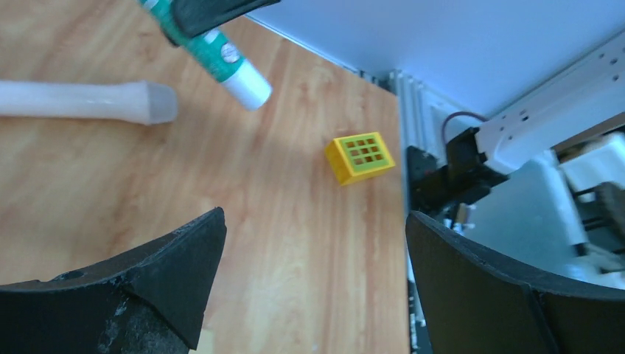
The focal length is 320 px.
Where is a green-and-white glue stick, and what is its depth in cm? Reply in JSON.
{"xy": [215, 53], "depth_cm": 15.0}
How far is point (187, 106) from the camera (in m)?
0.410
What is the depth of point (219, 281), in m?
0.336
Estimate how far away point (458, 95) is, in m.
0.755
